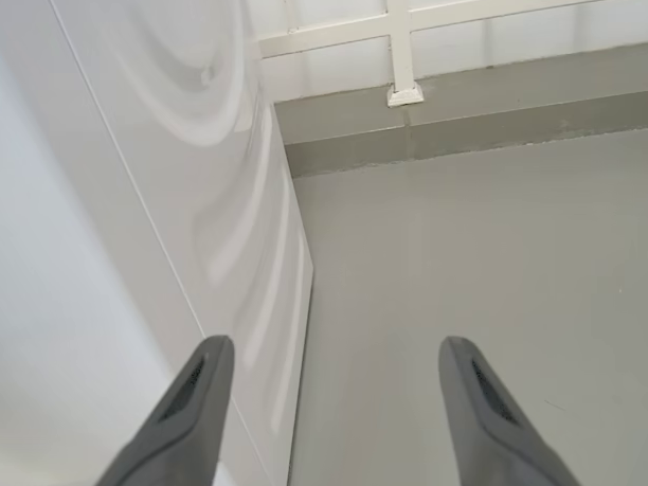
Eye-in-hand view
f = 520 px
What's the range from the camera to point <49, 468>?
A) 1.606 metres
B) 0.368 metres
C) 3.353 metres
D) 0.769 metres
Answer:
B
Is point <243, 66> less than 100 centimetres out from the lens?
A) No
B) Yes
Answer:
B
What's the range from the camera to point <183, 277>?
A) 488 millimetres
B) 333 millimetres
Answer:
B
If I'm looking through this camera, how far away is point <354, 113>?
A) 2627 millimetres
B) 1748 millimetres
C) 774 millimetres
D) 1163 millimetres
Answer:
D
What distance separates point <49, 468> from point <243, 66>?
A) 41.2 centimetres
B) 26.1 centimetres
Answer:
A
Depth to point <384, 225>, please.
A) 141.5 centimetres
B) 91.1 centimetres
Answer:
B
